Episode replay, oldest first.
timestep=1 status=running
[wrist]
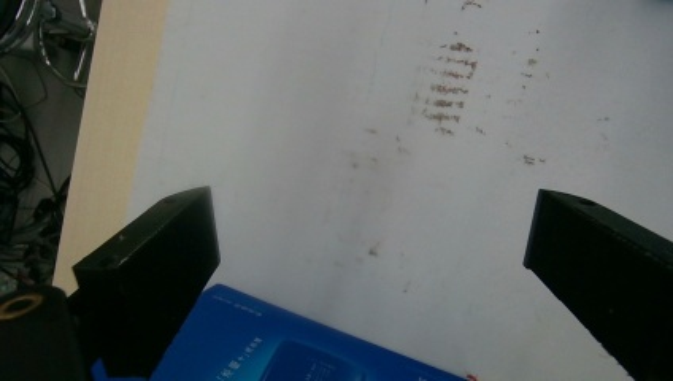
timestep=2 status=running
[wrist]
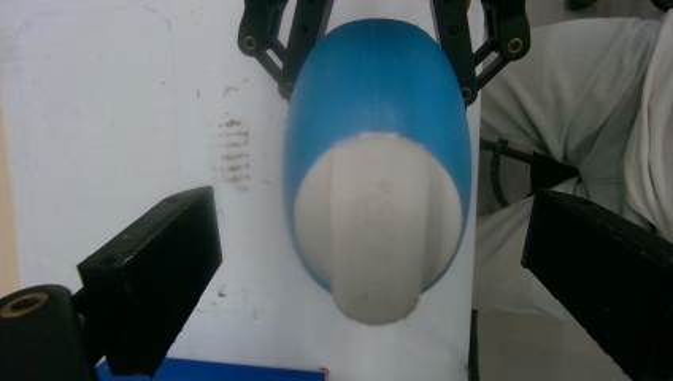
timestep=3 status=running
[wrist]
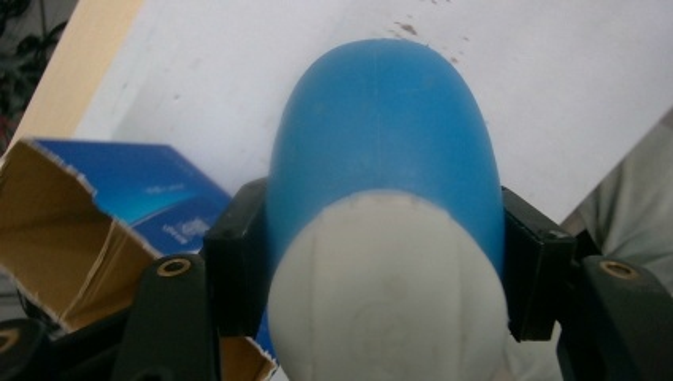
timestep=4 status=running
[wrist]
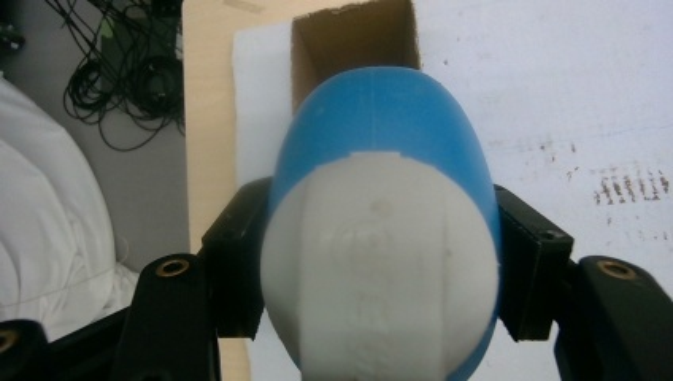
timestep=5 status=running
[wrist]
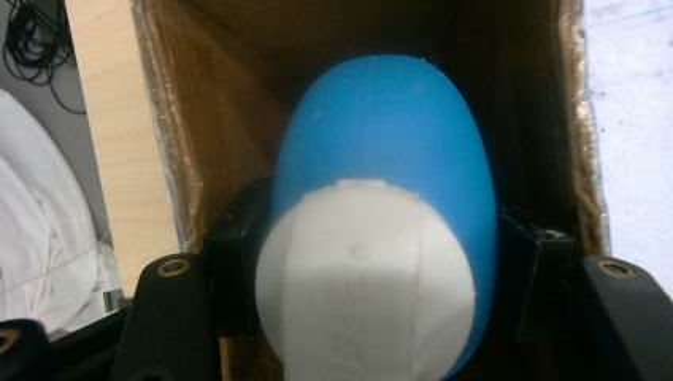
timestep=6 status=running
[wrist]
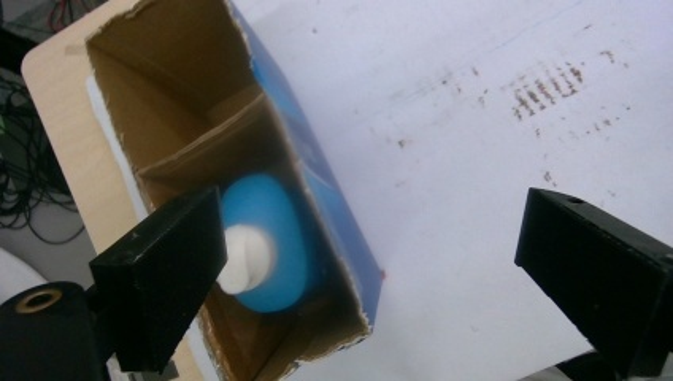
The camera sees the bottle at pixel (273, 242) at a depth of 0.19 m.
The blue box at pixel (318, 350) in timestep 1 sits 0.27 m from the camera.
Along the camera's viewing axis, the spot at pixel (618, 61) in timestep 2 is 0.39 m out.
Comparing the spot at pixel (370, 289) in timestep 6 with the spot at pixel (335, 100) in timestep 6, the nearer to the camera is the spot at pixel (370, 289) in timestep 6.
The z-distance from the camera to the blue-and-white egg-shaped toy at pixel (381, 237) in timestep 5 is 0.06 m.
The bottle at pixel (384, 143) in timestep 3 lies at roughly 0.07 m from the camera.
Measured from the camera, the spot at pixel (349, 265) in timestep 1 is 0.30 m away.
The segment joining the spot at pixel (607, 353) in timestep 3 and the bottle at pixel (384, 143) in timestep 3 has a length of 0.05 m.
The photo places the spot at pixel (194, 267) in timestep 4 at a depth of 0.07 m.
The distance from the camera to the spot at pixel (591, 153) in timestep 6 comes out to 0.33 m.
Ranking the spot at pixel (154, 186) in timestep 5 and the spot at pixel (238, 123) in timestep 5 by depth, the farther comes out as the spot at pixel (154, 186) in timestep 5.
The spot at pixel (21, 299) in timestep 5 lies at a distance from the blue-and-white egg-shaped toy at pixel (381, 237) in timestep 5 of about 1.48 m.
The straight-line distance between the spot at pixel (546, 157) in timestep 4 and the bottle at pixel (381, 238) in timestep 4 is 0.40 m.
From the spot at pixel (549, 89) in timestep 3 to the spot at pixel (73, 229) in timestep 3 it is 0.48 m.
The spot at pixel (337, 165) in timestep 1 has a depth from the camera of 0.30 m.
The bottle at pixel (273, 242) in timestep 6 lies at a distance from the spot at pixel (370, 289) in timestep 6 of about 0.09 m.
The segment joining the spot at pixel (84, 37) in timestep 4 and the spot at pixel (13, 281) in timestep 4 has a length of 0.93 m.
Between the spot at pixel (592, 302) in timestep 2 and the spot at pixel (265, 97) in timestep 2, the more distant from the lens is the spot at pixel (265, 97) in timestep 2.
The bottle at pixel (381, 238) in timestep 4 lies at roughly 0.06 m from the camera.
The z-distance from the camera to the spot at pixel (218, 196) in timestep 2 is 0.36 m.
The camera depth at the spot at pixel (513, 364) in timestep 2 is 1.00 m.
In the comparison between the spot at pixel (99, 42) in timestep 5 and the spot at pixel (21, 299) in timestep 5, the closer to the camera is the spot at pixel (99, 42) in timestep 5.
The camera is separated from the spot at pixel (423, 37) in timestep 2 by 0.09 m.
